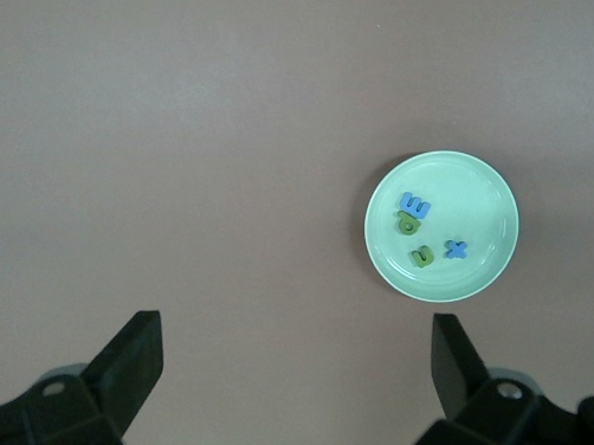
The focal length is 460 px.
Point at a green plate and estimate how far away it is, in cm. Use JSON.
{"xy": [472, 211], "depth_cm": 61.0}
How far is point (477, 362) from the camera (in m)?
0.119
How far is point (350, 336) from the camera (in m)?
0.634
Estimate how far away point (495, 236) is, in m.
0.608
